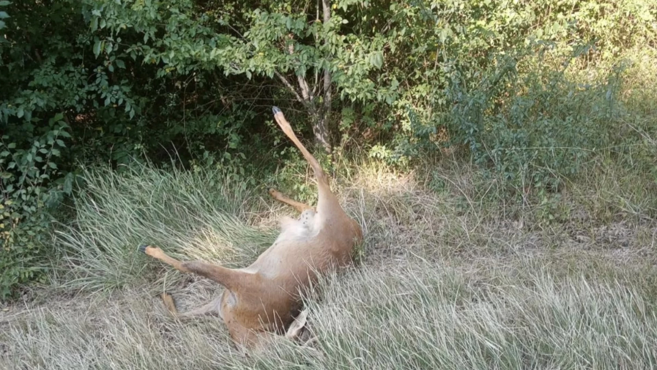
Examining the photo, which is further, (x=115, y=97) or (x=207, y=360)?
(x=115, y=97)

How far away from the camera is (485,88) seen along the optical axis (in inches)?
189

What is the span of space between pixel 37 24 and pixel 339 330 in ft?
14.0

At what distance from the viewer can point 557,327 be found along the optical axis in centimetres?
273

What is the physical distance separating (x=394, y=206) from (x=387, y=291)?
61.2 inches

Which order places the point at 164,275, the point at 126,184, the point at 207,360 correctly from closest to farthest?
the point at 207,360
the point at 164,275
the point at 126,184

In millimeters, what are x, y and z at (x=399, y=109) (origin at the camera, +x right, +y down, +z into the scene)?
(732, -778, 5457)

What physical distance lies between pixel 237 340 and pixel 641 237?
2.96m

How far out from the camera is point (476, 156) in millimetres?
4715

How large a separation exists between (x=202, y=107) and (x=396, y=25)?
239cm

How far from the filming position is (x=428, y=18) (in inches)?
189

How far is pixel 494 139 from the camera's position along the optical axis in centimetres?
471

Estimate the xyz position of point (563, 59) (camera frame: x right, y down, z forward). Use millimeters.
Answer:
(2430, -1299, 5441)

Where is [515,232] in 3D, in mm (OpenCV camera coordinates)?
(1490, 380, 4191)

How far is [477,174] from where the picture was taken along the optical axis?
187 inches

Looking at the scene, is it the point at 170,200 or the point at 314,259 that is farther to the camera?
the point at 170,200

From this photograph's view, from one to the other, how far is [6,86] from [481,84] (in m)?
4.42

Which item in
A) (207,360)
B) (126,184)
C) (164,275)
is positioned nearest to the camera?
(207,360)

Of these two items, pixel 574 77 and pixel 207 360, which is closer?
pixel 207 360

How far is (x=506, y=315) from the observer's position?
2.94 metres

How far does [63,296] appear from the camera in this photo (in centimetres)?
419

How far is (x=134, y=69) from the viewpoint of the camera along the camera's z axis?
19.4 feet

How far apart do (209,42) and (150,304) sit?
2.31 m
